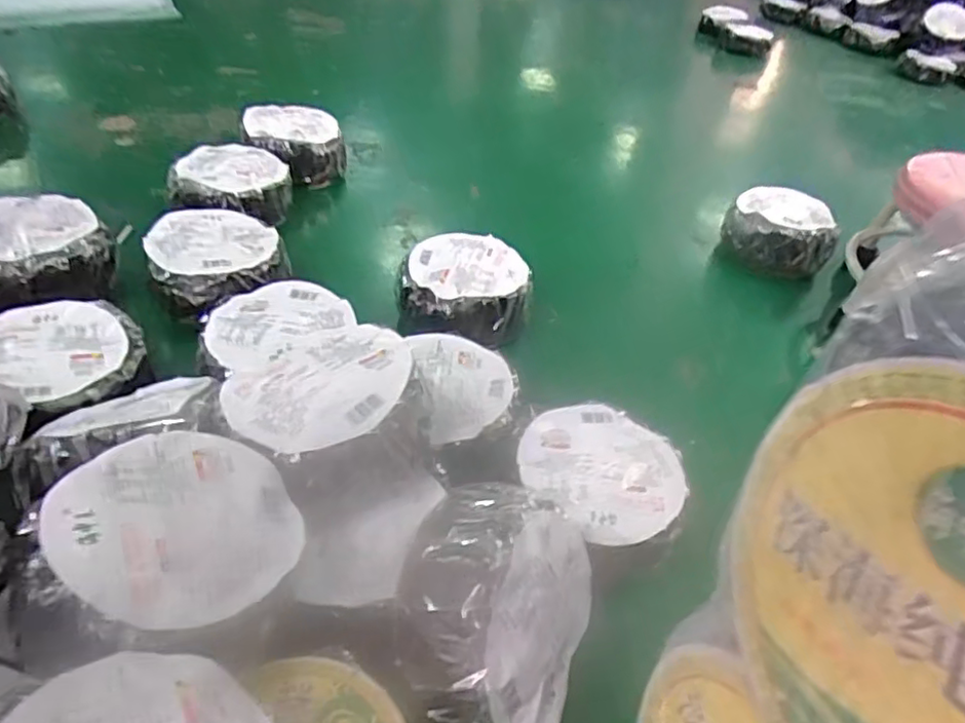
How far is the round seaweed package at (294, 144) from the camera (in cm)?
121.3
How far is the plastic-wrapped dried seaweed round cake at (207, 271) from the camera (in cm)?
89.6
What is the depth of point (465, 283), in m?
0.890
